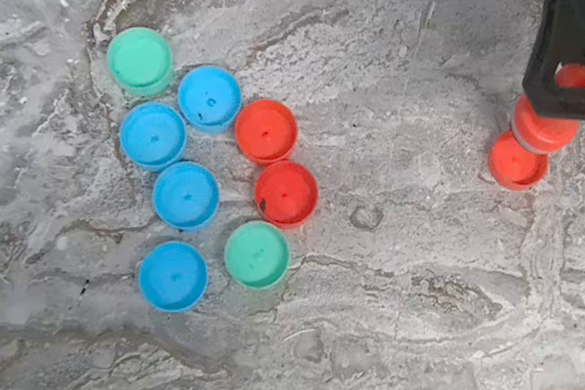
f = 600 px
Moving the small red cap located at (x=287, y=192) over to the green cap located at (x=139, y=58) requires a horizontal shift in the frame to the left.
The horizontal direction the blue cap located at (x=174, y=267) must move in the image to reach the small red cap located at (x=287, y=192) is right.
